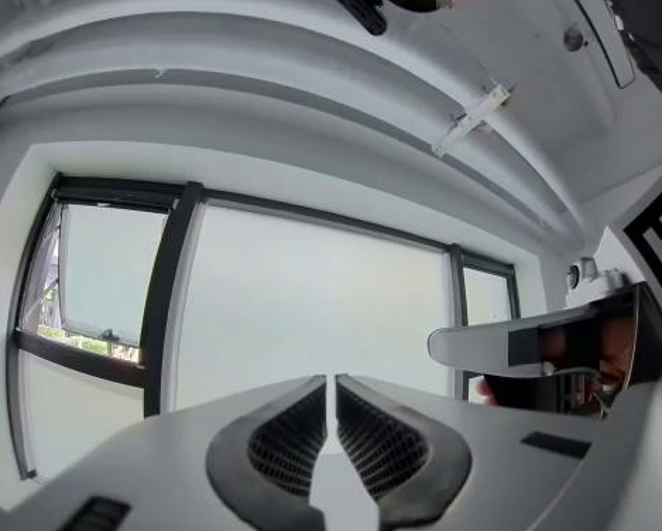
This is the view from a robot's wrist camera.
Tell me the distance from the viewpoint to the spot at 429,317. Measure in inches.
48.1 inches.
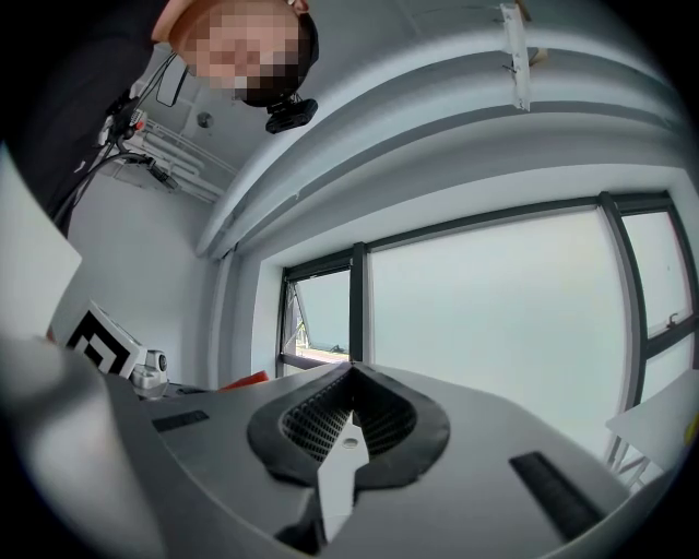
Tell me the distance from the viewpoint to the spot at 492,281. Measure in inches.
26.8 inches.
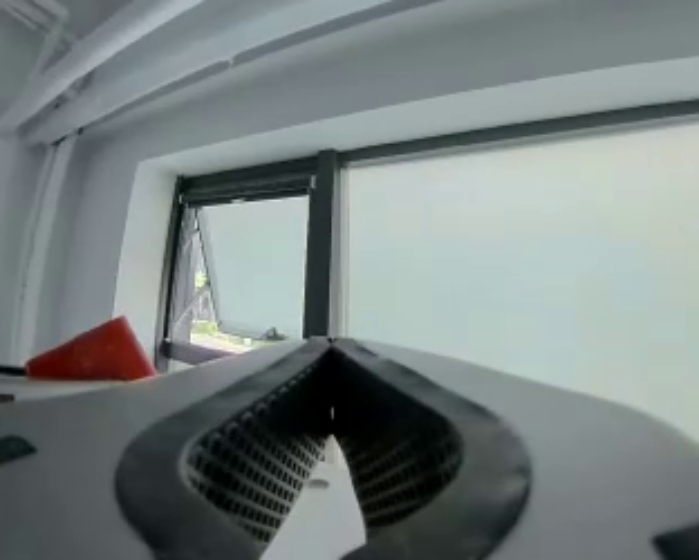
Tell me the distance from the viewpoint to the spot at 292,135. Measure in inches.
42.0 inches.
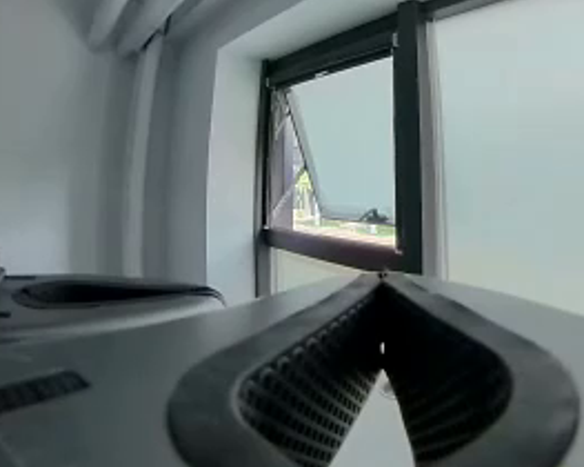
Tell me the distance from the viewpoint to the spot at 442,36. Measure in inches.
33.9 inches.
